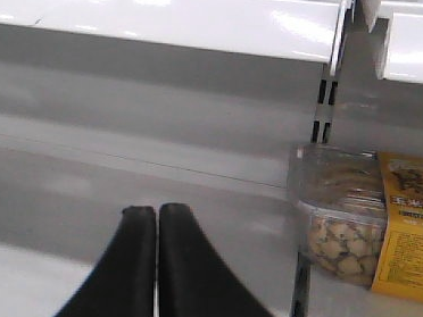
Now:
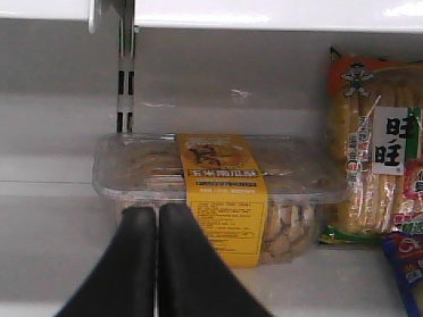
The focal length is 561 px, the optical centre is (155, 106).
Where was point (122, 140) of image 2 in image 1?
[317, 151]
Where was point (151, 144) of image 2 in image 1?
[349, 161]
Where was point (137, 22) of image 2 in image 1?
[386, 75]
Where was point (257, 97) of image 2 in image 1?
out of view
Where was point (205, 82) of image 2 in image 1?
[417, 101]
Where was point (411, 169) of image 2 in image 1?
out of view
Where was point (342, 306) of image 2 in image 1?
out of view
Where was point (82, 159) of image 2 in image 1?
[272, 162]
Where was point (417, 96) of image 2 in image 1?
out of view
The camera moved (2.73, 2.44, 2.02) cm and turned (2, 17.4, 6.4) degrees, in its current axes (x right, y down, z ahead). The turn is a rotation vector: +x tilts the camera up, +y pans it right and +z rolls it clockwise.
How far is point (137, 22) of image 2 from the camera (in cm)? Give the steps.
In image 1: (386, 75)
Lens distortion: small
Corrected for the turn = (386, 75) rotated by (-2, -17.4, -6.4) degrees = (201, 82)
Shift in x = 201 - 137 = 64 px
Pixels from centre = 201 - 155 = 46 px
Depth = (focal length * move right - pixels from centre * move ahead) / shift = (561 * 2.73 - 46 * 2.02) / 64 = (1531.53 - 92.92) / 64 = 1438.61 / 64 = 22.5 cm
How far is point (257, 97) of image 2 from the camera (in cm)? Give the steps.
In image 1: out of view, so can't triangulate
Depth: about 64.3 cm
